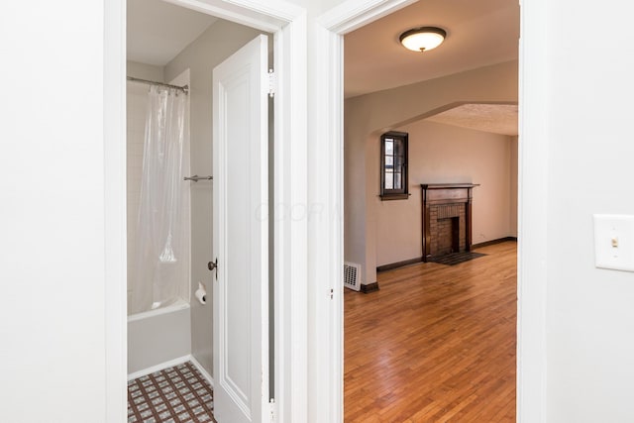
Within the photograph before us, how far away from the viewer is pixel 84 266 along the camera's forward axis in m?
0.97

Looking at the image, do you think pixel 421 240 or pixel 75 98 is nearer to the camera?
pixel 75 98

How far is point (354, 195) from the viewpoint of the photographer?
16.1 feet

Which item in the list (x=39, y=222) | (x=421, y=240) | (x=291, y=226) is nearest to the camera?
(x=39, y=222)

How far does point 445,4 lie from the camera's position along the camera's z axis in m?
2.23

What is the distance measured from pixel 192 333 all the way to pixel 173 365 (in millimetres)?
274

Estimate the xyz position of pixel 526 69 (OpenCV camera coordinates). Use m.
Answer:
(0.53, -0.36, 0.89)

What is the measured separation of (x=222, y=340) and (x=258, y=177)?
3.30 feet

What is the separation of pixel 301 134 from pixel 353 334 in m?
2.46

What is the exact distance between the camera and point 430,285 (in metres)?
4.98

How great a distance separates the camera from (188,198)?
289cm

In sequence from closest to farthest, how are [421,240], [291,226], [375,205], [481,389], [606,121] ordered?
[606,121] < [291,226] < [481,389] < [375,205] < [421,240]

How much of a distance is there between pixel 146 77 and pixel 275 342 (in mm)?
2858

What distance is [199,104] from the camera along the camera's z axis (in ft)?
8.48

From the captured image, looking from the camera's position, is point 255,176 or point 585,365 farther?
point 255,176

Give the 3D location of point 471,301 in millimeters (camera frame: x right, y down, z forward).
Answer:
(1882, 1101, 4297)

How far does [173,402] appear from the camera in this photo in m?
2.33

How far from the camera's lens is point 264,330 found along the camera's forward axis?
159 centimetres

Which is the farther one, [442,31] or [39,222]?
[442,31]

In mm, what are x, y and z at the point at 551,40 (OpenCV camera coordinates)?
(567, -415, 852)

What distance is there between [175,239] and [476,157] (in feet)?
22.2

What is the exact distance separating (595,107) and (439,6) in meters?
1.83

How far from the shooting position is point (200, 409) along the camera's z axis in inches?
88.7
